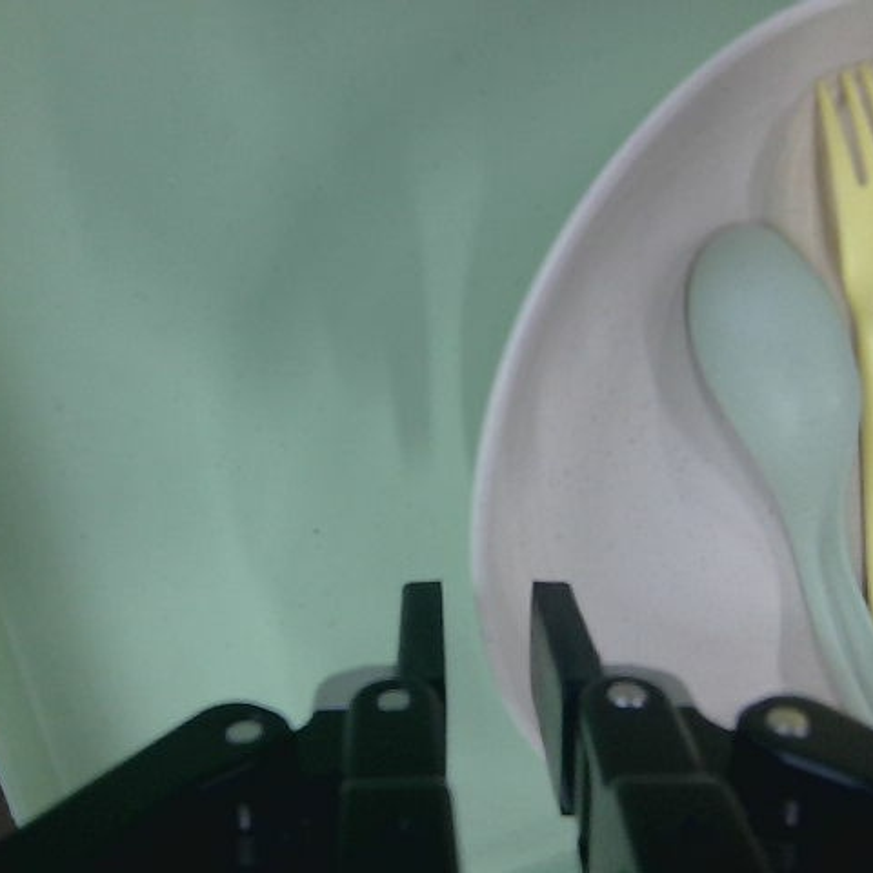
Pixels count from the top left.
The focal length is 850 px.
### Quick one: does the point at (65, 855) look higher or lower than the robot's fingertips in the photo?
Lower.

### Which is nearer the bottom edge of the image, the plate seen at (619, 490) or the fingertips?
The fingertips.

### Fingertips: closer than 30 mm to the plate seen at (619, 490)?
No.

